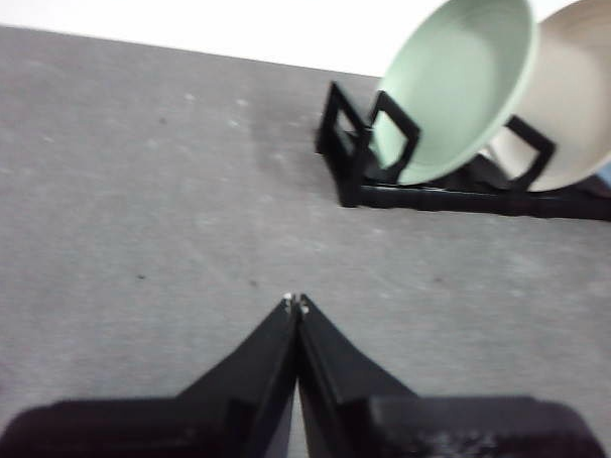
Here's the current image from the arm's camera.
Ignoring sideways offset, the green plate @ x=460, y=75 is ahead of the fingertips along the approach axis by 0.35 m.
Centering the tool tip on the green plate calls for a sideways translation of 0.16 m to the right.
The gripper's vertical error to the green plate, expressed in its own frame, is 0.05 m up.
